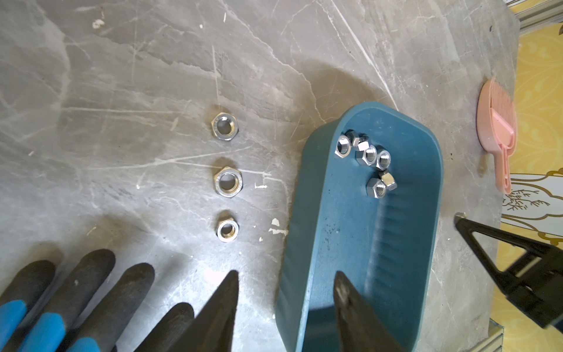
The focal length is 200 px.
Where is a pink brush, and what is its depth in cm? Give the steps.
Location: (497, 126)
Opposite edges: (496, 83), (496, 187)
Span in pixels = 187 - 83 = 104 px
Actual span ~ 19.7 cm
Distance = focal length * actual span / span in pixels = 200 * 19.7 / 104 = 37.9 cm
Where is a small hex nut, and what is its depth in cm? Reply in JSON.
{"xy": [386, 176], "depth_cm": 25.0}
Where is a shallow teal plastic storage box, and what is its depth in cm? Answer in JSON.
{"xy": [364, 236], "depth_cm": 26.0}
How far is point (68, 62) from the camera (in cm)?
13.1
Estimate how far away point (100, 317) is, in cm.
10.8
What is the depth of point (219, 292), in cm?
7.9
